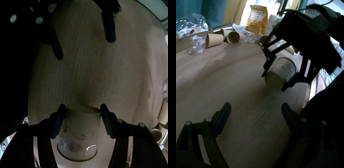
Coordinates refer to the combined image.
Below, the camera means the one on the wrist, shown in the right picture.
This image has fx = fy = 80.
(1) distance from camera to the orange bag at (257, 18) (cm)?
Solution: 41.3cm.
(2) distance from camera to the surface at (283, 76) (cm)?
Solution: 16.6cm.
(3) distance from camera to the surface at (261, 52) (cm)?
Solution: 35.7cm.
